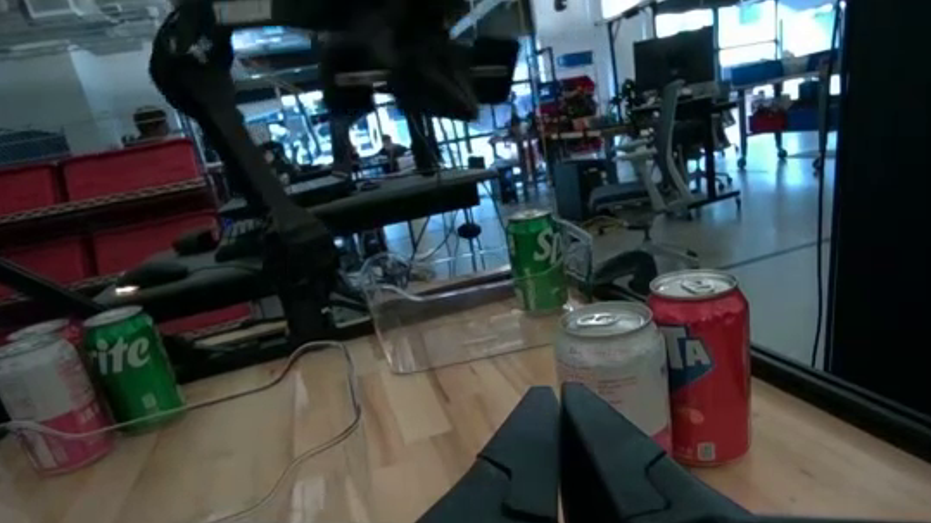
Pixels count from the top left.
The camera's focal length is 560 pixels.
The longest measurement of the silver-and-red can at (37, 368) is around 12.9 cm.
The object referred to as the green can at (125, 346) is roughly 12.8 cm long.
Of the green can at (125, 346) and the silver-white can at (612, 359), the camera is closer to the silver-white can.
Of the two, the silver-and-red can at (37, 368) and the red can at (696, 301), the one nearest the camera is the red can.
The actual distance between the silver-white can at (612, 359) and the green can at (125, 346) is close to 48.9 cm.
